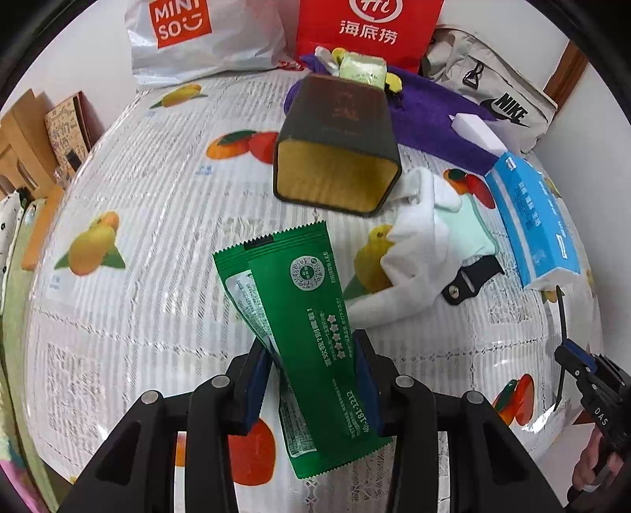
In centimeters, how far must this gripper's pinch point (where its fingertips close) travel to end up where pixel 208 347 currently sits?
6.2

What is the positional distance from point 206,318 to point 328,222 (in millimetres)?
108

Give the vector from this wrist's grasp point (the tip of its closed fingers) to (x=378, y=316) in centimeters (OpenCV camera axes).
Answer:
(4.0, -1.0, 0.9)

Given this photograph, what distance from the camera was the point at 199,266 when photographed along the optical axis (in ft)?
0.49

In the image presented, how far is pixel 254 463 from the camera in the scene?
0.11 meters

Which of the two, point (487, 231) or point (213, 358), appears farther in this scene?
point (487, 231)

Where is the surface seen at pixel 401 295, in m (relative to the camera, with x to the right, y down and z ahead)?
(0.055, 0.013, 0.141)

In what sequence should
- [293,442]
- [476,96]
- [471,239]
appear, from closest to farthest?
[293,442], [471,239], [476,96]

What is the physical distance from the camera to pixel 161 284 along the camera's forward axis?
0.14m

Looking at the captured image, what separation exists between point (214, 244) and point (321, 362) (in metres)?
0.11

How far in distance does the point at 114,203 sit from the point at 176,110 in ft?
0.50

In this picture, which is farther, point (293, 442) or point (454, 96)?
point (454, 96)

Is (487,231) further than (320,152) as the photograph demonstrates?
Yes

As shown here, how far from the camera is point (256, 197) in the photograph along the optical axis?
177mm

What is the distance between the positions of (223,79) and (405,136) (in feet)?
0.90

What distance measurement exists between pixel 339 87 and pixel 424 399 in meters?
0.22

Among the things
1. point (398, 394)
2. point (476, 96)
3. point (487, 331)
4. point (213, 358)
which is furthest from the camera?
point (476, 96)

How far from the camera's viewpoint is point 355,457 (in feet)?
0.32

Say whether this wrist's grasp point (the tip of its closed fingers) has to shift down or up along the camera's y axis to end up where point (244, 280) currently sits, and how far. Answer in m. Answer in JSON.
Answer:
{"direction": "up", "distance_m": 0.032}

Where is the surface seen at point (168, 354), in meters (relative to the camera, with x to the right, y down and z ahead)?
(-0.088, 0.049, 0.125)

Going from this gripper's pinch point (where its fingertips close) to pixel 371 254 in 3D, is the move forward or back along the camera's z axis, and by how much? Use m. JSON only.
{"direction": "forward", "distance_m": 0.040}

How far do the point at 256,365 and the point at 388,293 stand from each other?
8.9 cm

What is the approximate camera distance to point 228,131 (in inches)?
8.11

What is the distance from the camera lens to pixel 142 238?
152mm

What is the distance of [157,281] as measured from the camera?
0.462ft

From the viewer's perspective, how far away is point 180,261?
0.490 ft

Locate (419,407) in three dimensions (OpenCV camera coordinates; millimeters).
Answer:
(34, 42, 63)
